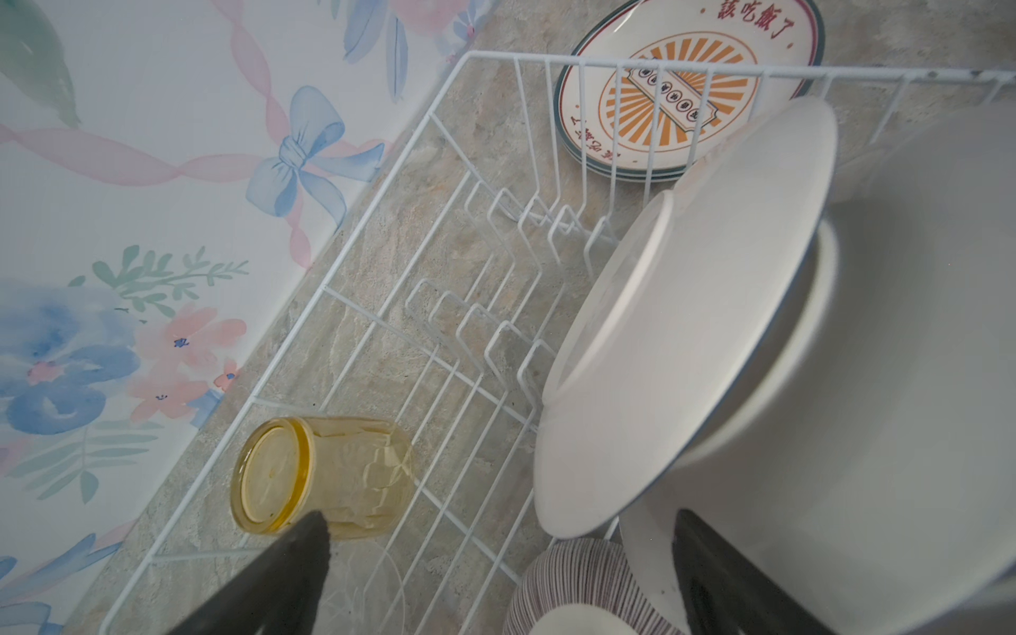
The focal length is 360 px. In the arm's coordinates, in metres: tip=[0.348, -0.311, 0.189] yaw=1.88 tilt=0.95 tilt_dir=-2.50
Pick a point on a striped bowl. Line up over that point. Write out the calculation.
Striped bowl: at (577, 582)
Spot straight below the gripper: (557, 518)
Gap right in the picture ≈ -0.004 m
Gap up in the picture ≈ -0.029 m
Picture right, in the arm's axes = (cos(yaw), sin(yaw)) = (cos(1.88), sin(1.88)) = (-0.304, 0.953)
Picture up, in the arm's axes = (-sin(yaw), cos(yaw)) = (-0.953, -0.304)
Move = gap right · picture right + gap up · picture up = -0.004 · (-0.304, 0.953) + (-0.029) · (-0.953, -0.304) = (0.029, 0.005) m
New position = tip + move = (0.348, -0.311) + (0.029, 0.005) = (0.377, -0.306) m
Length of the move = √(0.029² + 0.005²) = 0.029 m
Lined up to begin with (within 0.02 m)? 0.029 ≥ 0.02, so no
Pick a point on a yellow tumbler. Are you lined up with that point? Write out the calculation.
Yellow tumbler: at (324, 475)
Spot straight below the gripper: (557, 518)
Gap right in the picture ≈ -0.145 m
Gap up in the picture ≈ 0.018 m
Picture right, in the arm's axes = (cos(yaw), sin(yaw)) = (cos(1.88), sin(1.88)) = (-0.304, 0.953)
Picture up, in the arm's axes = (-sin(yaw), cos(yaw)) = (-0.953, -0.304)
Move = gap right · picture right + gap up · picture up = -0.145 · (-0.304, 0.953) + 0.018 · (-0.953, -0.304) = (0.027, -0.144) m
New position = tip + move = (0.348, -0.311) + (0.027, -0.144) = (0.375, -0.455) m
Length of the move = √(0.027² + (-0.144)²) = 0.147 m
Lined up (within 0.02 m)? 0.147 ≥ 0.02, so no
